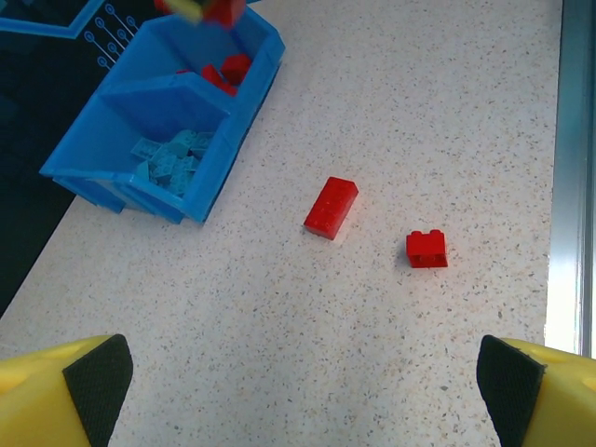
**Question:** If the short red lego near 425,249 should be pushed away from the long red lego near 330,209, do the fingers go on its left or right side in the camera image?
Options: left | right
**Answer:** left

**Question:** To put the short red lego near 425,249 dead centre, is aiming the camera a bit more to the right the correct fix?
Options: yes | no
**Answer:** yes

